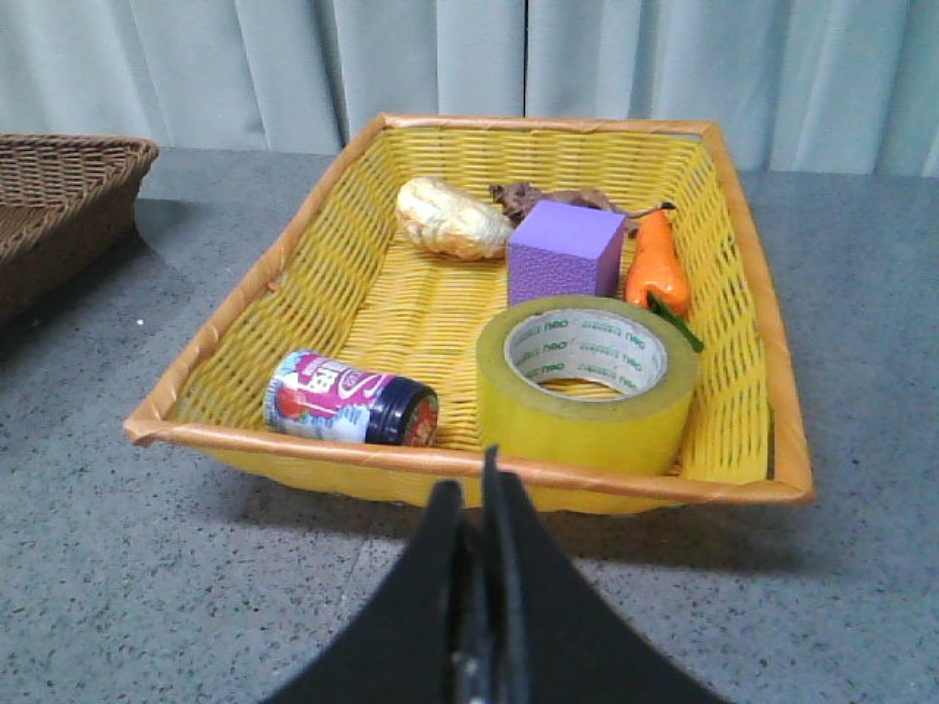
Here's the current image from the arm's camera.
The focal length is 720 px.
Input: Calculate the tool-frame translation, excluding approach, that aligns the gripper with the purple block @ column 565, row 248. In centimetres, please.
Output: To line the gripper up with the purple block @ column 565, row 248 in its own frame, it should move 5.6 centimetres right and 3.5 centimetres down.
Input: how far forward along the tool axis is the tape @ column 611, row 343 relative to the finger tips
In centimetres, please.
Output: Approx. 28.0 centimetres.
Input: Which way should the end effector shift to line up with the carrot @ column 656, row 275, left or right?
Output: Right, no doubt.
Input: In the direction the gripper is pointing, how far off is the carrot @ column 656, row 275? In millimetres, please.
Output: I'd say 338 millimetres.
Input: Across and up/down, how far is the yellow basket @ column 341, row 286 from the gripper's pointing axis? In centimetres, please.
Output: It's 9.1 centimetres left and 7.1 centimetres down in the gripper's frame.
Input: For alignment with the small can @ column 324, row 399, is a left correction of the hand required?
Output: Yes.
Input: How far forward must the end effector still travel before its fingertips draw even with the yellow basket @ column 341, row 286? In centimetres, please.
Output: Approximately 37.6 centimetres.
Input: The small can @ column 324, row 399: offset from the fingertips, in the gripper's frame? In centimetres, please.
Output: Measured from the fingertips in gripper coordinates, the small can @ column 324, row 399 lies 7.3 centimetres left, 8.2 centimetres down and 22.0 centimetres forward.
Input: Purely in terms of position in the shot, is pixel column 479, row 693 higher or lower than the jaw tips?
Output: In the shot, pixel column 479, row 693 appears lower than the jaw tips.
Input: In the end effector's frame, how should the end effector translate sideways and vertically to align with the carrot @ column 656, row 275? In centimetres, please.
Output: The sideways and vertical offset from the gripper's axis to the carrot @ column 656, row 275 is 11.4 centimetres right and 5.2 centimetres down.
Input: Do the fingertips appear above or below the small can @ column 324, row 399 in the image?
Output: In the image, the fingertips are below the small can @ column 324, row 399.
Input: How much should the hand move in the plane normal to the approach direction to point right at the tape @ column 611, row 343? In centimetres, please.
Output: In the end effector's frame, pointing the fingers straight at the tape @ column 611, row 343 calls for a shift of 7.7 centimetres right and 7.6 centimetres down.
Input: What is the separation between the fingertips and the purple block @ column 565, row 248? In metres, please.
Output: It measures 0.342 metres.
